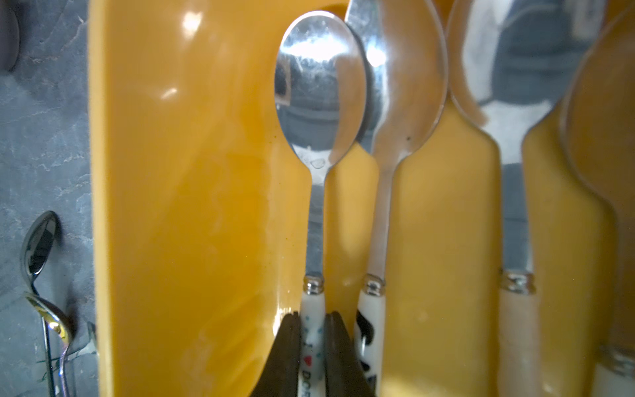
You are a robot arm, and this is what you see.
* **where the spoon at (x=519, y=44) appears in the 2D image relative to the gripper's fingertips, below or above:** above
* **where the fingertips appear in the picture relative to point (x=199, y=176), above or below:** below
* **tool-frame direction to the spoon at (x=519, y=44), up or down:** up
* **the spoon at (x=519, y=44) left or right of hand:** right
